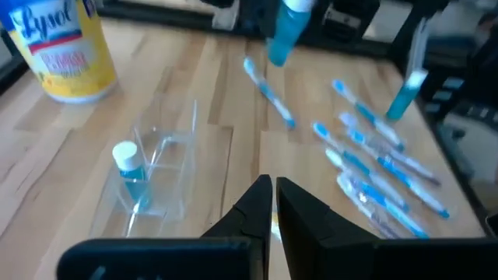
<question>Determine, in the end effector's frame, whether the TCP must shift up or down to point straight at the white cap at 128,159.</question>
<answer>down</answer>
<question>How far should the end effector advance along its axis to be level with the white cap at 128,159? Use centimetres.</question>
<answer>12.5</answer>
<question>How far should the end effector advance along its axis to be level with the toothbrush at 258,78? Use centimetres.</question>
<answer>43.2</answer>
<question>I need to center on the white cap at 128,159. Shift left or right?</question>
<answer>left</answer>
